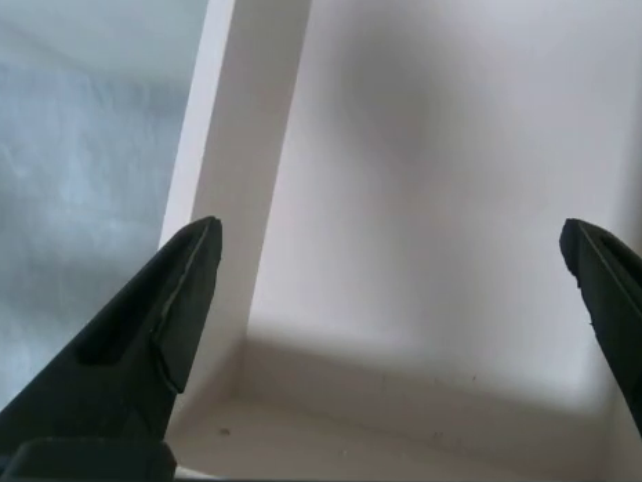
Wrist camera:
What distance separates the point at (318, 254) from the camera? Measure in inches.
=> 16.2 inches
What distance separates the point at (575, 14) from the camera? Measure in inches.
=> 14.4 inches
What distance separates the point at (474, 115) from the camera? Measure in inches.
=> 15.1 inches
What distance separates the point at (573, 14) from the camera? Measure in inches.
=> 14.4 inches
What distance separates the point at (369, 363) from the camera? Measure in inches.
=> 15.8 inches
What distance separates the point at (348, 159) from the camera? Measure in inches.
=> 16.0 inches
